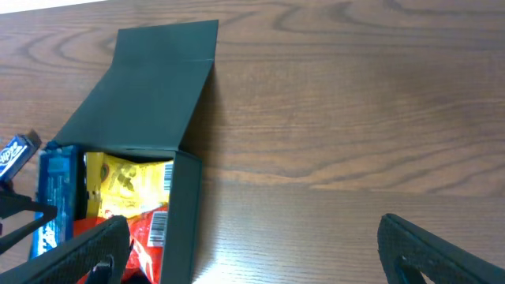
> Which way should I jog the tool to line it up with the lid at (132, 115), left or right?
The lid at (132, 115)? left.
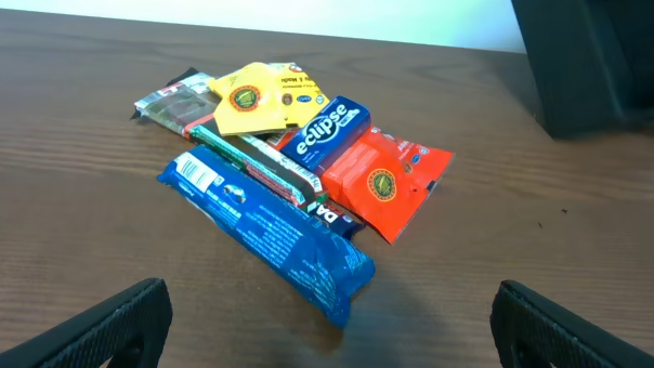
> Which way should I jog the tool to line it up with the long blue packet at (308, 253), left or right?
The long blue packet at (308, 253)? left.
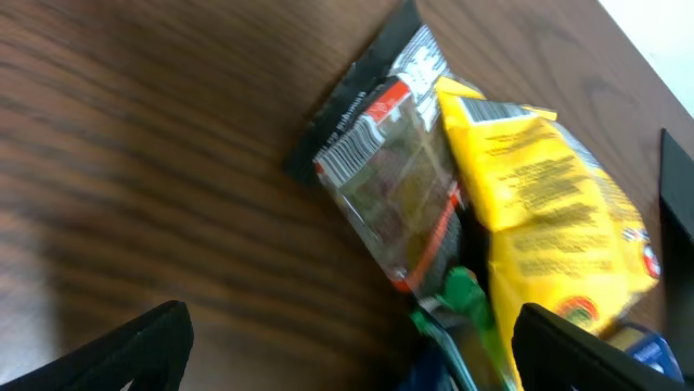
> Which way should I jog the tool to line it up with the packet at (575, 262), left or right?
The packet at (575, 262)? right.
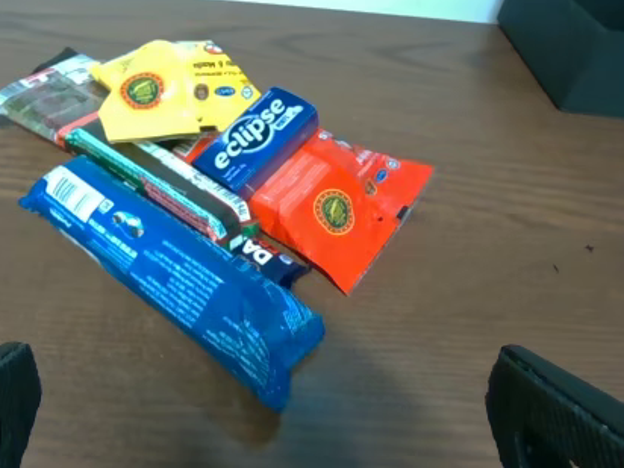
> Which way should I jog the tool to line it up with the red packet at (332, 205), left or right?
The red packet at (332, 205)? right.
